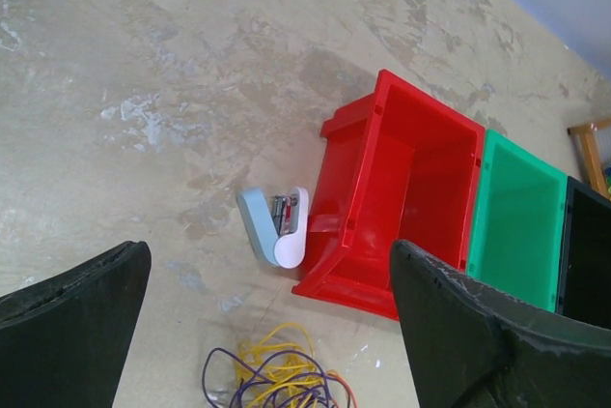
If the robot picked up the red box seen at [398, 185], which horizontal direction would it need to carry it to reach the green bin seen at [513, 258]?
=> right
To be placed on the red box seen at [398, 185], does the green bin seen at [513, 258] have to go down or up in the frame?
=> up
